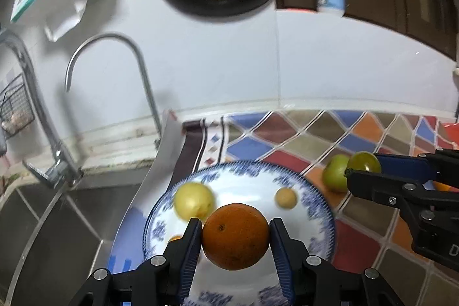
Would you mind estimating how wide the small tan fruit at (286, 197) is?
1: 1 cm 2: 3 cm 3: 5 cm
2
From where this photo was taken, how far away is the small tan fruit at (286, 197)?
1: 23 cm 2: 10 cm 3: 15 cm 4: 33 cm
1
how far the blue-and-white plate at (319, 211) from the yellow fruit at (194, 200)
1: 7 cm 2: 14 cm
2
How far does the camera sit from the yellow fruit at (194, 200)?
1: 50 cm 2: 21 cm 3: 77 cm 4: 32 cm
2
